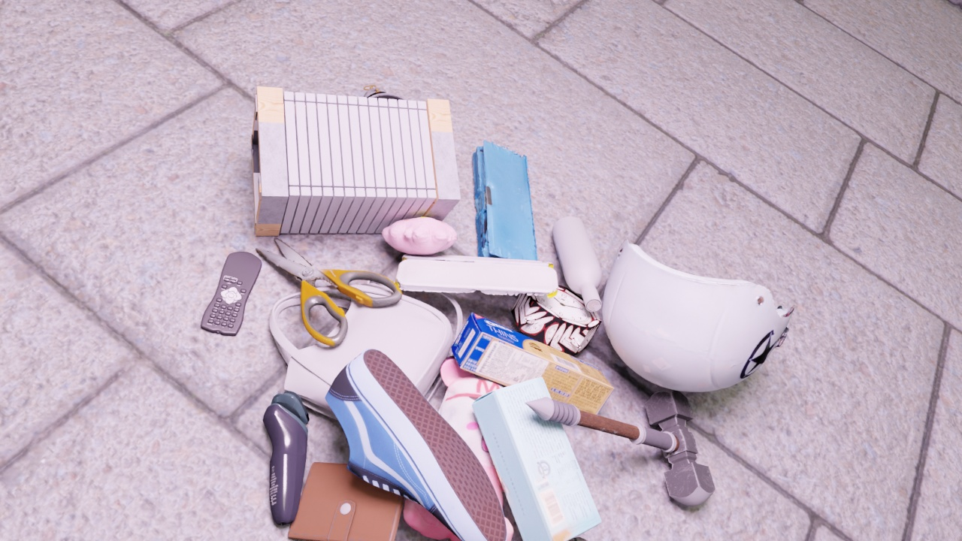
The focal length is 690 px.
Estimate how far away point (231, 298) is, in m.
0.865
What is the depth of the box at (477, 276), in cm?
91.9
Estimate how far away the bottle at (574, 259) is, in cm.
98.5
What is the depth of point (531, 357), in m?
0.832
